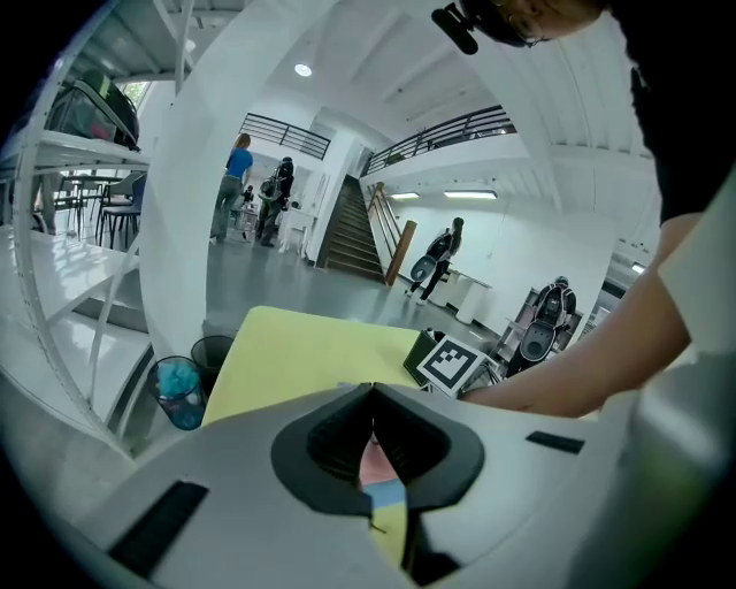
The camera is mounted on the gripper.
**As seen in the photo, which lies farther from the camera: the surface at (349, 145) or the surface at (445, 414)?**
The surface at (349, 145)

**What's the spatial distance between the surface at (436, 194) and the surface at (461, 326) in m?**
3.4 m

**So how far is the surface at (349, 145) from the surface at (340, 290) in m?**
2.2 m

**Checking: how far is the surface at (340, 290) from my camera right now in m?**
2.1 m

**Would the surface at (286, 250) be more than 6 m from the camera in this shot? Reply YES or NO.**
NO

**Need the farther of the surface at (436, 194) and the surface at (375, 148) from the camera.**
The surface at (375, 148)

**What's the distance to the surface at (461, 326) from the camera position in m?**
2.6 m

**The surface at (286, 250) to the surface at (375, 148), how far in m?**
5.0 m

